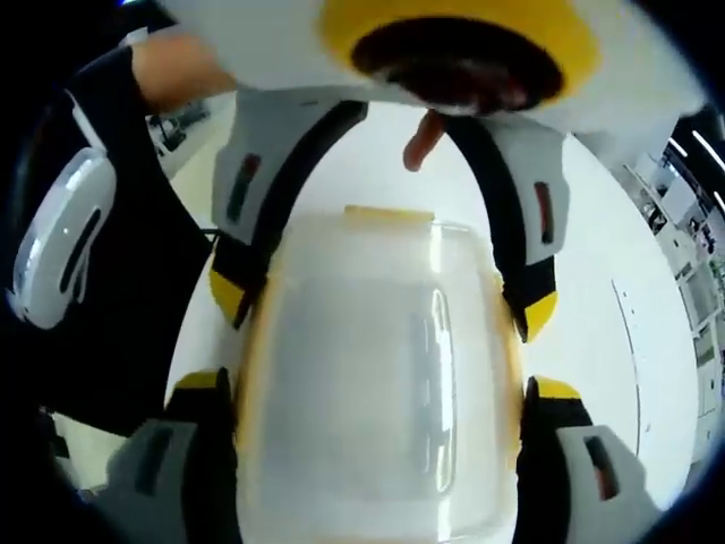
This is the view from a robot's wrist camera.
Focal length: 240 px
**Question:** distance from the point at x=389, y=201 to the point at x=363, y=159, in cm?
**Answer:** approx. 10.8 cm

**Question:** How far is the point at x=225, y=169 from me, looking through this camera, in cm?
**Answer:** approx. 7.2 cm

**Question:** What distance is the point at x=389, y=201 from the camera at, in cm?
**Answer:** approx. 28.5 cm

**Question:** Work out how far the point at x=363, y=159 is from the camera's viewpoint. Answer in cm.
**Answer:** approx. 33.7 cm

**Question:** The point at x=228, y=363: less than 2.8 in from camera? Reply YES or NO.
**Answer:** NO

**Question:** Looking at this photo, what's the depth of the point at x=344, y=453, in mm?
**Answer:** approx. 141 mm

